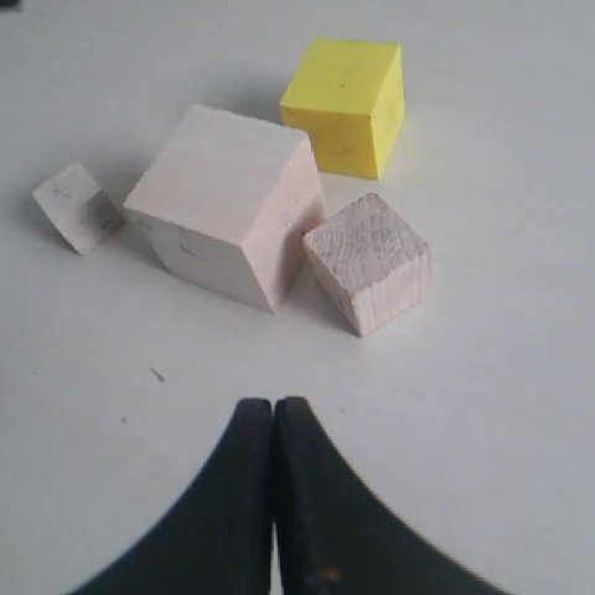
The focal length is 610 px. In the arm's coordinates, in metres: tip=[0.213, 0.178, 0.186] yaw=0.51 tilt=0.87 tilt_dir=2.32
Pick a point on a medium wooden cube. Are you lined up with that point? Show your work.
Medium wooden cube: pixel (227, 201)
Where the gripper would land if lowered vertically: (374, 535)
Offset right in the image ~ -0.060 m
Offset up in the image ~ 0.159 m
Image right, in the arm's axes = (cos(yaw), sin(yaw)) = (cos(0.51), sin(0.51)) = (0.873, 0.488)
Image up, in the arm's axes = (-sin(yaw), cos(yaw)) = (-0.488, 0.873)
Move = offset right * image right + offset up * image up = -0.060 * (0.873, 0.488) + 0.159 * (-0.488, 0.873) = (-0.130, 0.110) m
New position = tip + move = (0.213, 0.178) + (-0.130, 0.110) = (0.083, 0.288) m
Distance to move = sqrt((-0.130)**2 + 0.110**2) = 0.170 m
Lined up (within 0.02 m)? 0.170 >= 0.02, so no
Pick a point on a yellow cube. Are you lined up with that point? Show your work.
Yellow cube: pixel (343, 98)
Where the gripper would land if lowered vertically: (374, 535)
Offset right in the image ~ 0.004 m
Offset up in the image ~ 0.240 m
Image right, in the arm's axes = (cos(yaw), sin(yaw)) = (cos(0.51), sin(0.51)) = (0.873, 0.488)
Image up, in the arm's axes = (-sin(yaw), cos(yaw)) = (-0.488, 0.873)
Move = offset right * image right + offset up * image up = 0.004 * (0.873, 0.488) + 0.240 * (-0.488, 0.873) = (-0.114, 0.211) m
New position = tip + move = (0.213, 0.178) + (-0.114, 0.211) = (0.099, 0.389) m
Distance to move = sqrt((-0.114)**2 + 0.211**2) = 0.240 m
Lined up (within 0.02 m)? 0.240 >= 0.02, so no
